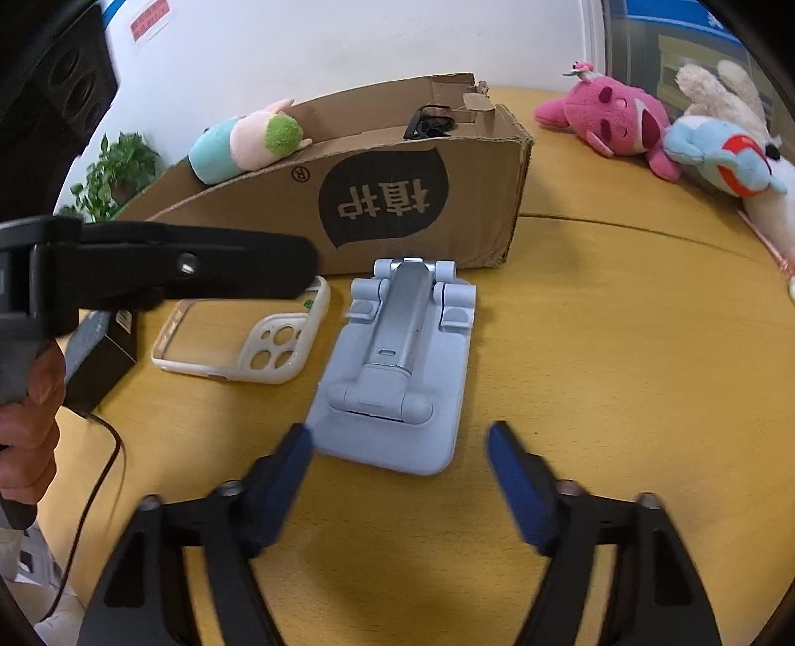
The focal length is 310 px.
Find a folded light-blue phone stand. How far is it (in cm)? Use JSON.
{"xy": [398, 363], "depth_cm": 12.8}
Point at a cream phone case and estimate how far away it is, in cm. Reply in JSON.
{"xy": [249, 338], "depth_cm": 17.9}
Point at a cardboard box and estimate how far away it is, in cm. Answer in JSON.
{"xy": [437, 199], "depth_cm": 13.8}
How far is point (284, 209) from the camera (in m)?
0.148
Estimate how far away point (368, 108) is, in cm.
35.3
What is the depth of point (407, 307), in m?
0.143
